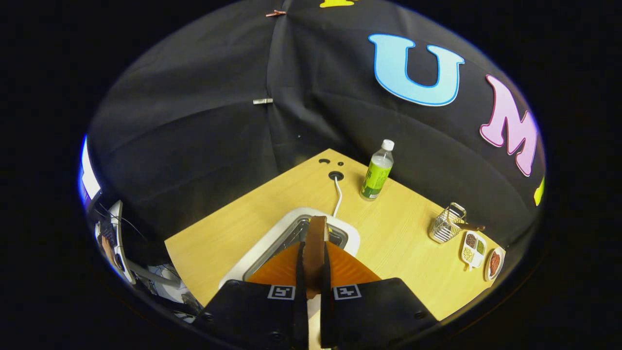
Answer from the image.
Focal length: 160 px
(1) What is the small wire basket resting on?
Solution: The wire basket is on the wooden table.
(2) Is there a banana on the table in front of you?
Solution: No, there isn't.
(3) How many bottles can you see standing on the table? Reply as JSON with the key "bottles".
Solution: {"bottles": 1}
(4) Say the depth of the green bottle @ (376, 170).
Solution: 40.9 cm
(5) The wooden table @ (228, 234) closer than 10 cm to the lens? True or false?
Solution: false
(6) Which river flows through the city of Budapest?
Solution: The Danube
